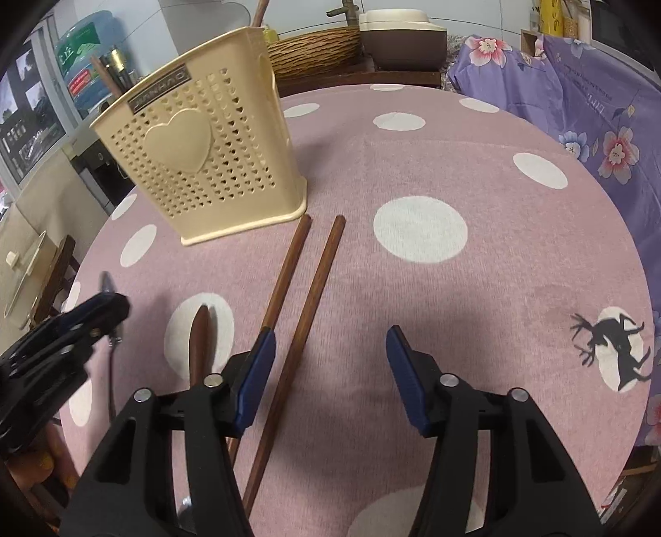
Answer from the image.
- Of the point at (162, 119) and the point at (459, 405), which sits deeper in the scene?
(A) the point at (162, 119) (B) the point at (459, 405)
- (A)
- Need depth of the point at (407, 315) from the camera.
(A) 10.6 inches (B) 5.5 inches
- (B)
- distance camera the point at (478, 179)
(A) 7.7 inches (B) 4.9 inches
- (A)
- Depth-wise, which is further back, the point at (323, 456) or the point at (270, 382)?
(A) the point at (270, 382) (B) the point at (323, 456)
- (A)
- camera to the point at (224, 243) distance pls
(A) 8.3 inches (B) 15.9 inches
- (A)
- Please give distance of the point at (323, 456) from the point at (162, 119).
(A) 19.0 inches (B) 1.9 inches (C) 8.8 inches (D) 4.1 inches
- (C)
